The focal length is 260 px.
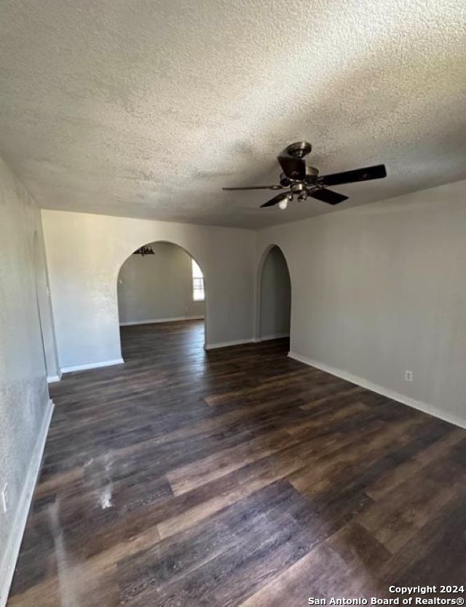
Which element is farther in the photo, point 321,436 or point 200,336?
point 200,336

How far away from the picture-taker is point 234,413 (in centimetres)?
294

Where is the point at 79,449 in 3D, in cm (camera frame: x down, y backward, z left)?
(133, -238, 140)

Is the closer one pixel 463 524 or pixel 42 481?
pixel 463 524

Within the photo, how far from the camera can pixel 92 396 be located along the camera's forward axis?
3.36 m

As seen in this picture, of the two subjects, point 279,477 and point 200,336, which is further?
point 200,336

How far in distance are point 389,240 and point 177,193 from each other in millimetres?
2616

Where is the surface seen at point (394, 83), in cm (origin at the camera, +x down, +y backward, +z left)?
(-104, -123, -76)

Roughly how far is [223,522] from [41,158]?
9.56ft

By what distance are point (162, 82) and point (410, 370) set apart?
141 inches

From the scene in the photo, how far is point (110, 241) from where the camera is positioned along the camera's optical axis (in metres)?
4.23

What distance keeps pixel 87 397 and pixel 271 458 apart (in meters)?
2.46

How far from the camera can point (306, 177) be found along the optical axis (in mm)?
1814

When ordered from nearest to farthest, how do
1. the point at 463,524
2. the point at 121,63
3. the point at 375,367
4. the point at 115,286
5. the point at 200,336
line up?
1. the point at 121,63
2. the point at 463,524
3. the point at 375,367
4. the point at 115,286
5. the point at 200,336

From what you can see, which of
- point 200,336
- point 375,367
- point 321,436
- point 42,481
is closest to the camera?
point 42,481

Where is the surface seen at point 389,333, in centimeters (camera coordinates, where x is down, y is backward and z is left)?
(38, -331, -198)

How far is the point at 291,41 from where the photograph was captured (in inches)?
39.4

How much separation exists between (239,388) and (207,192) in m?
2.52

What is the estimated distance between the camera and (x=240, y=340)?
5.71 m

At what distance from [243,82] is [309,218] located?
332 cm

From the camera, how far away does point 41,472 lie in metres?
2.10

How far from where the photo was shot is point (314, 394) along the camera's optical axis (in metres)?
3.40

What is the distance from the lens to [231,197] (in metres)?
3.08
